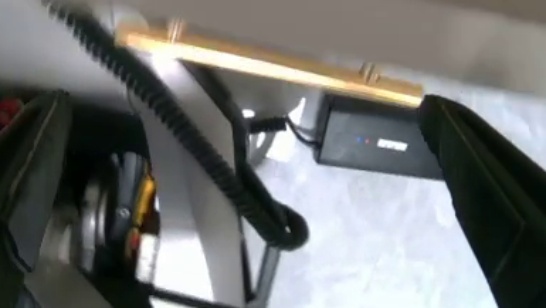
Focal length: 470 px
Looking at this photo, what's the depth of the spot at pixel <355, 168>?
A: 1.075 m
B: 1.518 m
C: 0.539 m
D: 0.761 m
D
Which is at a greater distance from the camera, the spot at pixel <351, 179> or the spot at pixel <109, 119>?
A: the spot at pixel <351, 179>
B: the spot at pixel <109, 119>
A
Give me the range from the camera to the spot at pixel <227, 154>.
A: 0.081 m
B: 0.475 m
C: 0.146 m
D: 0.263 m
B
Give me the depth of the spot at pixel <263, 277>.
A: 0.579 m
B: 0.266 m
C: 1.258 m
A
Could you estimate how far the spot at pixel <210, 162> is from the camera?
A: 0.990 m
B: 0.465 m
B
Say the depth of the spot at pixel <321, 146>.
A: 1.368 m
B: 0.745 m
B
